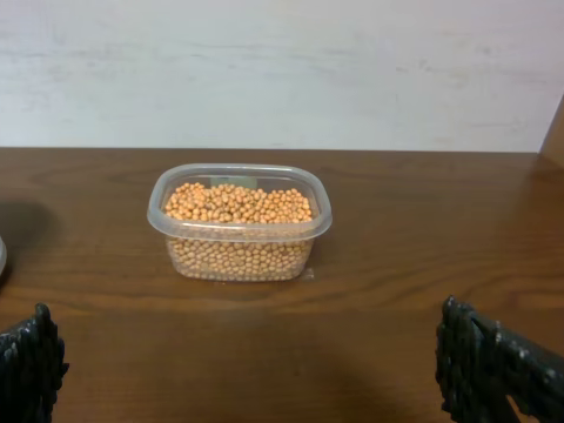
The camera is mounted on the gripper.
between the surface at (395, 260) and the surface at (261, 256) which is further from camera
surface at (395, 260)
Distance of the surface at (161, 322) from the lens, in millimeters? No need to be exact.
298
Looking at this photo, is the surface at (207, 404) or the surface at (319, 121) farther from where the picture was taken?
surface at (319, 121)
